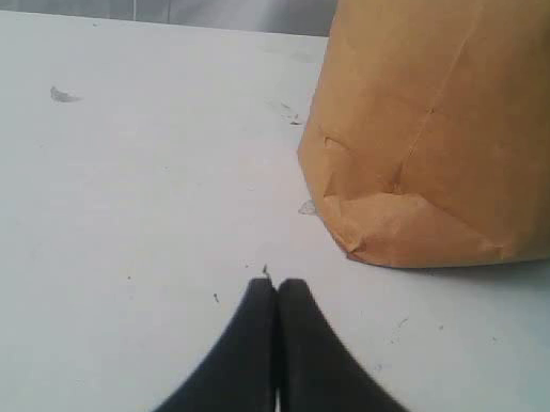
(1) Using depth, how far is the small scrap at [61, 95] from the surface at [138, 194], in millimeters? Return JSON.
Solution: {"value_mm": 166}
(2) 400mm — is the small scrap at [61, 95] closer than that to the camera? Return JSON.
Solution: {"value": false}
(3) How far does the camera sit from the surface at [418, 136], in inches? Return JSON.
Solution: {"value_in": 13.0}
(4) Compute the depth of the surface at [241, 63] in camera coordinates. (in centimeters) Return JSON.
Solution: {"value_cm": 63.1}
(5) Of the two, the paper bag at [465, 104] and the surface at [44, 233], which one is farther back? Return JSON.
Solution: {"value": "surface at [44, 233]"}
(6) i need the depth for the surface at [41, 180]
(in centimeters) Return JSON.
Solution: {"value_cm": 39.1}
